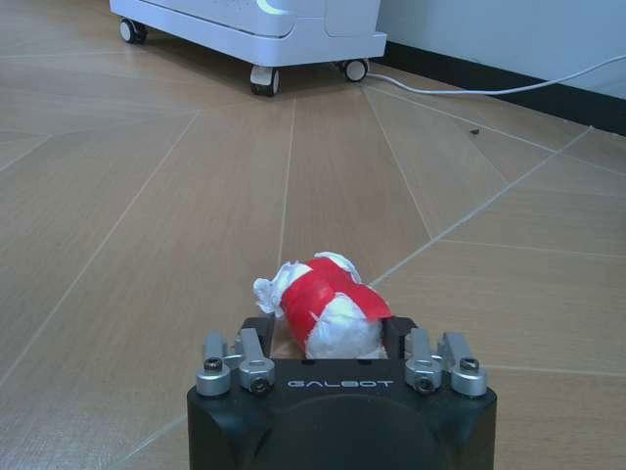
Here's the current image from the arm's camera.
Prompt: depth from camera for pixel (x=546, y=160)
Answer in a sentence.
Response: The distance from the camera to pixel (x=546, y=160) is 57.8 cm.

Prompt: From this vantage point, how far off is pixel (x=469, y=195)? Answer in a sentence.
Response: Seen from the camera, pixel (x=469, y=195) lies at a depth of 45.1 cm.

Prompt: Measure how far pixel (x=546, y=160) and pixel (x=469, y=195) are from each other. Answer in a sentence.
Response: The estimated distance from pixel (x=469, y=195) to pixel (x=546, y=160) is 22.3 cm.

Prompt: which one closer to camera, pixel (x=349, y=117) or pixel (x=608, y=422)? Answer in a sentence.
Response: Of pixel (x=349, y=117) and pixel (x=608, y=422), the shallower in depth is pixel (x=608, y=422).

Prompt: how far pixel (x=334, y=297) from pixel (x=324, y=319)
Tell me briefly.
Response: Straight-line distance, pixel (x=334, y=297) to pixel (x=324, y=319): 1.3 cm.

